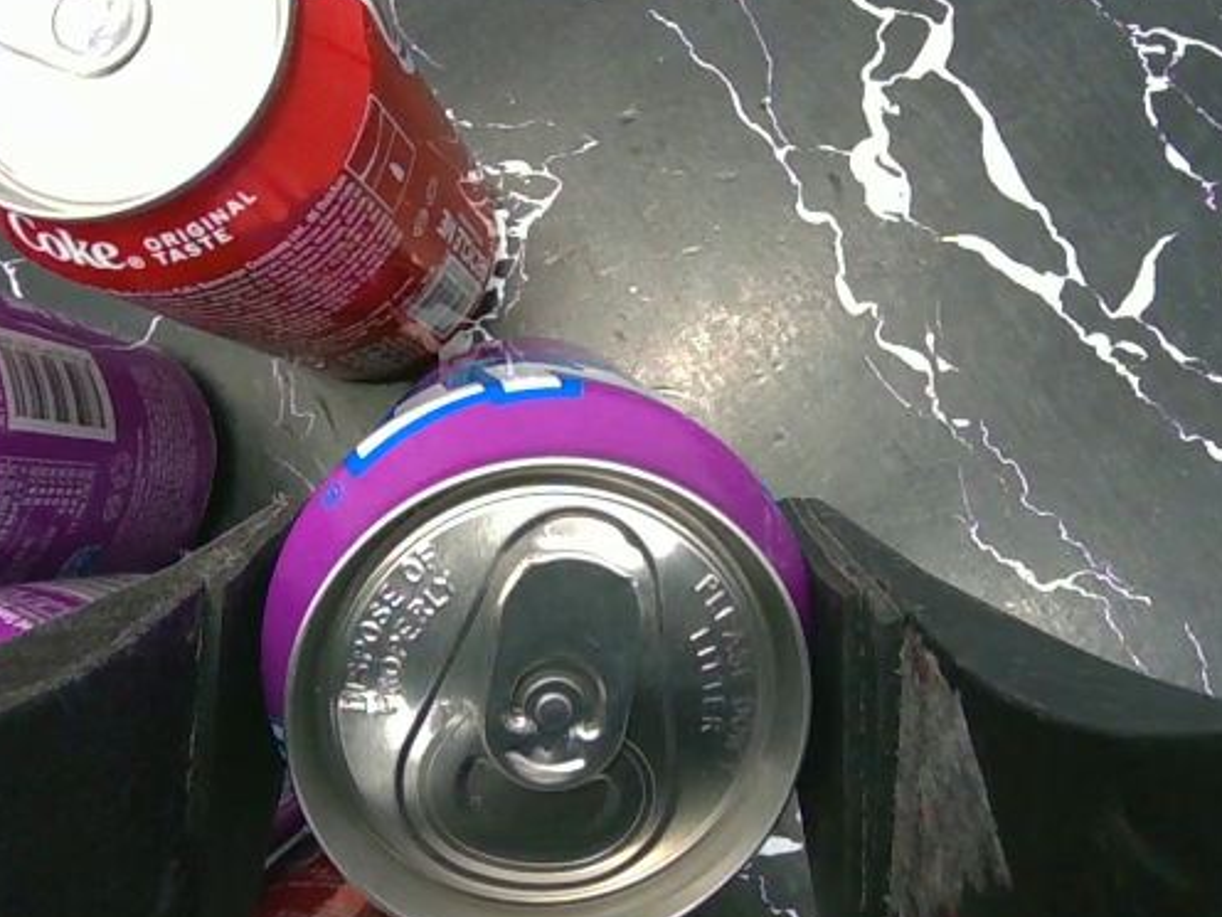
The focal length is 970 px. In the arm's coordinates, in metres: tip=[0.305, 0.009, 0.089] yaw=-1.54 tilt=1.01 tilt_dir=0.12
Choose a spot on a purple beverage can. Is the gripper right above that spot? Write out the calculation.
Purple beverage can: at (540, 607)
Going straight down, the gripper lands at: (552, 517)
Error right in the image ~ 0.007 m
Error up in the image ~ -0.010 m
Image right, in the arm's axes = (cos(yaw), sin(yaw)) = (cos(-1.54), sin(-1.54)) = (0.031, -1.000)
Image up, in the arm's axes = (-sin(yaw), cos(yaw)) = (1.000, 0.031)
Move = error right * image right + error up * image up = 0.007 * (0.031, -1.000) + (-0.010) * (1.000, 0.031) = (-0.010, -0.007) m
New position = tip + move = (0.305, 0.009) + (-0.010, -0.007) = (0.295, 0.002) m
Distance to move = sqrt((-0.010)**2 + (-0.007)**2) = 0.012 m
Lined up (within 0.02 m)? 0.012 < 0.02, so yes
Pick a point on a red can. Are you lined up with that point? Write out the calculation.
Red can: at (151, 60)
Going straight down, the gripper lands at: (552, 517)
Error right in the image ~ -0.046 m
Error up in the image ~ 0.057 m
Image right, in the arm's axes = (cos(yaw), sin(yaw)) = (cos(-1.54), sin(-1.54)) = (0.031, -1.000)
Image up, in the arm's axes = (-sin(yaw), cos(yaw)) = (1.000, 0.031)
Move = error right * image right + error up * image up = -0.046 * (0.031, -1.000) + 0.057 * (1.000, 0.031) = (0.056, 0.048) m
New position = tip + move = (0.305, 0.009) + (0.056, 0.048) = (0.361, 0.057) m
Distance to move = sqrt(0.056**2 + 0.048**2) = 0.074 m
Lined up (within 0.02 m)? 0.074 >= 0.02, so no
